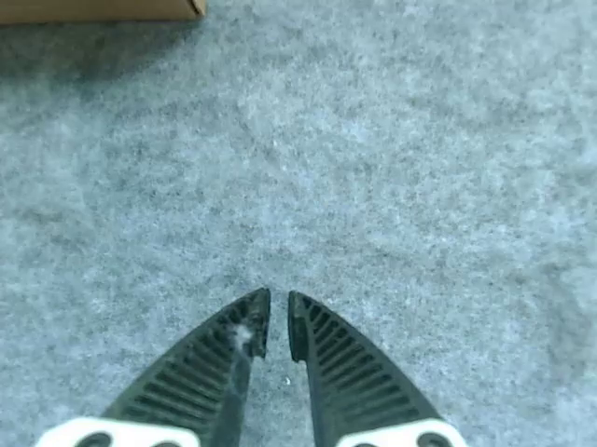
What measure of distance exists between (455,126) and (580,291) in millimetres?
66

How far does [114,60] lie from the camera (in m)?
0.158

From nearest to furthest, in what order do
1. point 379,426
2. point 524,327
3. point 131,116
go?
point 379,426 < point 524,327 < point 131,116

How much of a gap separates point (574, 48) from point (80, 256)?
0.185 m

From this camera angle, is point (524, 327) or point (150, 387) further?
point (524, 327)

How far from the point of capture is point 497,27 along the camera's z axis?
0.489 ft

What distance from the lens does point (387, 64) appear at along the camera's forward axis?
15.0 cm

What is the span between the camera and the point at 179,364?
90mm

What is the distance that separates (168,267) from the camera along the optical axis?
0.472ft

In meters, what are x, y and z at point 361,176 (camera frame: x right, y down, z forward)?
(0.018, -0.016, 0.144)

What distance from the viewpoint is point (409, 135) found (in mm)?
145

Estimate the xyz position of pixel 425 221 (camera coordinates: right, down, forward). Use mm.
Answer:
(39, -1, 140)

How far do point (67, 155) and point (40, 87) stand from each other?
3.0 centimetres

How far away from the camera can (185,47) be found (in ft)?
0.515

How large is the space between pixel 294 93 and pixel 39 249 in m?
0.105

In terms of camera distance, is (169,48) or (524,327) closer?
(524,327)

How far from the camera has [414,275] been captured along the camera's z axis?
0.453 ft

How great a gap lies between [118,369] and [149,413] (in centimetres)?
7.1

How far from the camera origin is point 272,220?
0.144 m

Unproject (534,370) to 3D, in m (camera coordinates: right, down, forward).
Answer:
(0.070, 0.046, 0.131)

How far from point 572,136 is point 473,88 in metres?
0.036

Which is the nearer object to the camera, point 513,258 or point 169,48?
point 513,258

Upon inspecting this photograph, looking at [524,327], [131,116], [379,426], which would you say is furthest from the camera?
[131,116]
